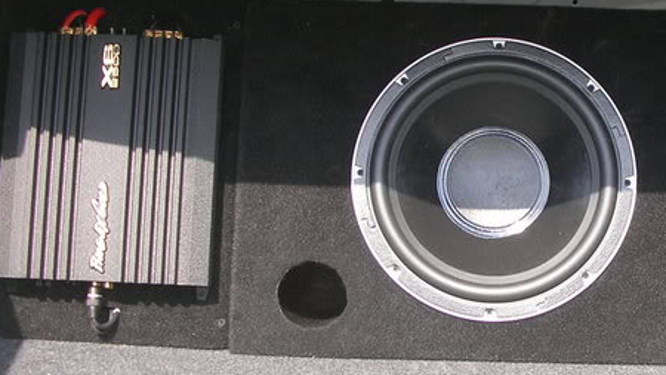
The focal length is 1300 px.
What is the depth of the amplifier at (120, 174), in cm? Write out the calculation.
Endpoints: (107, 34), (107, 285)
Actual size ~ 27.3 cm
Size in pixels = 285 - 34 = 251 px
Depth = focal length * actual size / size in pixels = 1300 * 27.3 / 251 = 141.4 cm
